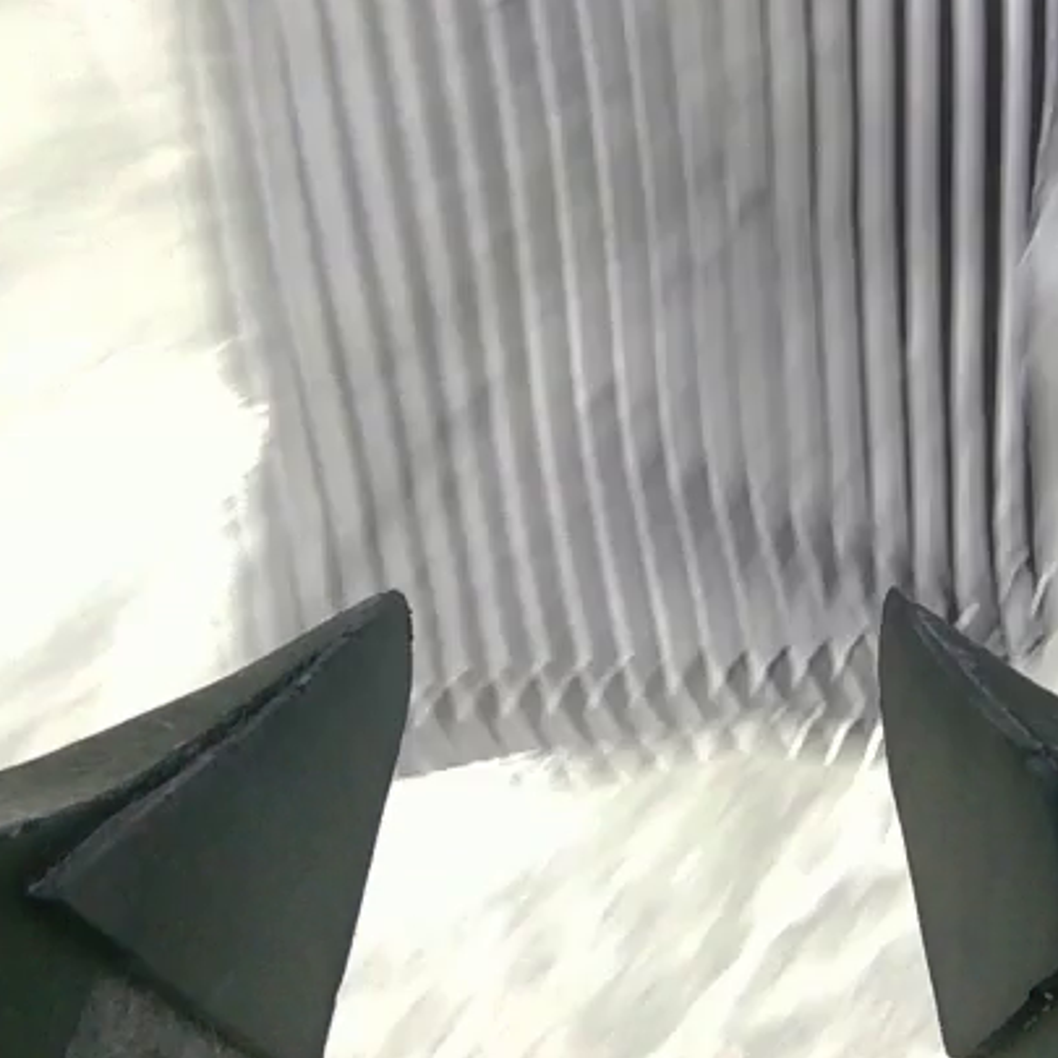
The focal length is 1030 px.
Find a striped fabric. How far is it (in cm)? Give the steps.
Position in the image: (623, 178)
Endpoints: (231, 321), (1022, 321)
Span in pixels = 1022 − 231 = 791 px
Real span ≈ 18.8 cm
Distance = focal length × real span ÷ span in pixels = 1030 × 18.8 ÷ 791 = 24.5 cm
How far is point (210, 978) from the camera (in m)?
0.087
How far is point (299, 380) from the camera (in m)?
0.239
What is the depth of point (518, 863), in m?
0.276
